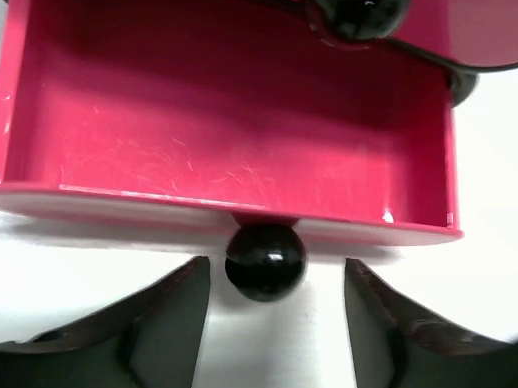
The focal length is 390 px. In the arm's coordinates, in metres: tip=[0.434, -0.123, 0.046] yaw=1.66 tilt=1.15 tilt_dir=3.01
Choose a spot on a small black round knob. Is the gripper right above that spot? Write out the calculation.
Small black round knob: pixel (267, 253)
Spot straight below the gripper: (275, 266)
Offset right in the image ≈ -0.009 m
Offset up in the image ≈ 0.003 m
Image right, in the arm's axes = (cos(yaw), sin(yaw)) = (cos(1.66), sin(1.66)) = (-0.089, 0.996)
Image up, in the arm's axes = (-sin(yaw), cos(yaw)) = (-0.996, -0.089)
Move = offset right × image right + offset up × image up = -0.009 × (-0.089, 0.996) + 0.003 × (-0.996, -0.089) = (-0.002, -0.009) m
New position = tip + move = (0.434, -0.123) + (-0.002, -0.009) = (0.432, -0.132) m
Distance to move = √((-0.002)² + (-0.009)²) = 0.009 m
Lined up (within 0.02 m)? 0.009 < 0.02, so yes
